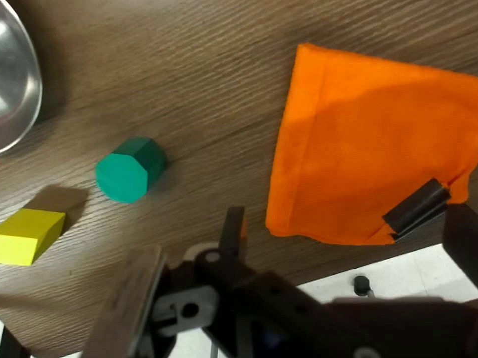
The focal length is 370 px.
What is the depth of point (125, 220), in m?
0.333
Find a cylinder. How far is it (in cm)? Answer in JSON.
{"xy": [127, 174], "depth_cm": 26.2}
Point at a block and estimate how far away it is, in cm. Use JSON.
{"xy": [23, 236], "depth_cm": 28.2}
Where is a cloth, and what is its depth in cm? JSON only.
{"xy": [376, 149], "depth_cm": 29.5}
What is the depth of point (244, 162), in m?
0.307
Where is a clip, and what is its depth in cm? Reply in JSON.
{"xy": [418, 206], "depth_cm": 30.9}
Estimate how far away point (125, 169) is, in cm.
26.1
